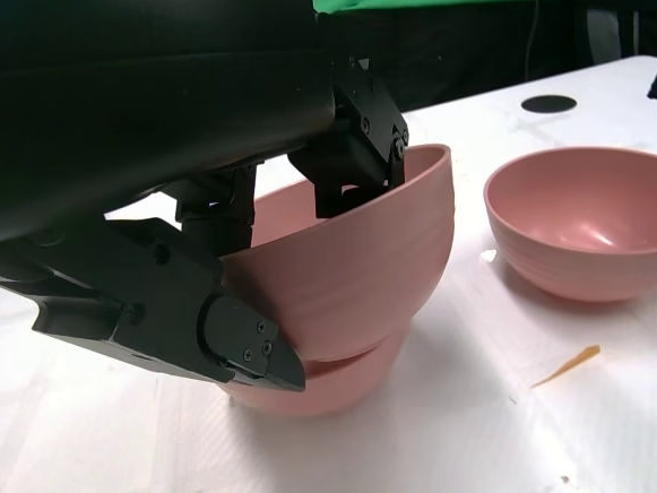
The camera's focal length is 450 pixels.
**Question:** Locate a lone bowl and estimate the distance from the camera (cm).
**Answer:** (597, 223), 29.2 cm

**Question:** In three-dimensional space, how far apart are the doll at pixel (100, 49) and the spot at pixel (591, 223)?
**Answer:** I can't answer that: there isn't a doll in the photo.

